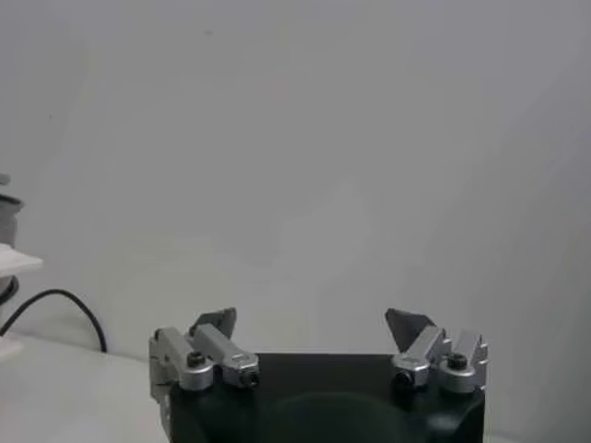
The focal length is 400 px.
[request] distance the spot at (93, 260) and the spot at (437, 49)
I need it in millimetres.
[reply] 539 millimetres
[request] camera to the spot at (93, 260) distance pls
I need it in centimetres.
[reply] 56.3 centimetres
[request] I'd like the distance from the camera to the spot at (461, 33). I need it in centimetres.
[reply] 46.7 centimetres
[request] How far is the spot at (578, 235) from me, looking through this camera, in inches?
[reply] 17.8 inches
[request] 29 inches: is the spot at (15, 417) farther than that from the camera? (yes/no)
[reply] No
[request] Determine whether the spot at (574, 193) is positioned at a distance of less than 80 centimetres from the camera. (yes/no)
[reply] Yes
